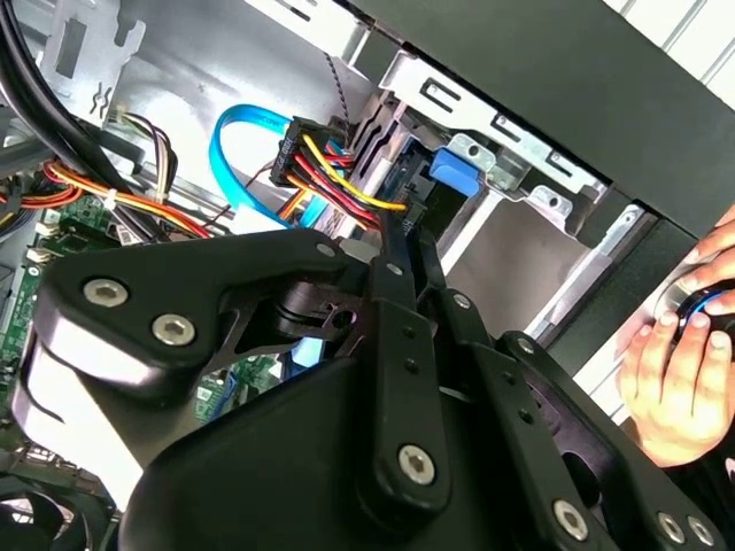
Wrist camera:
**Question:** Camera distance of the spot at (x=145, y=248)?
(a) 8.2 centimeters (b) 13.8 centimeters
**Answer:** (a) 8.2 centimeters

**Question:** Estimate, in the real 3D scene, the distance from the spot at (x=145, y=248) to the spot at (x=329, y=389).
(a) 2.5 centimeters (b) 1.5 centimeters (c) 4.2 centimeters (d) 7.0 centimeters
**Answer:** (c) 4.2 centimeters

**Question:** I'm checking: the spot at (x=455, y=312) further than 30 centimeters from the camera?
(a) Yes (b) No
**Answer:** (b) No

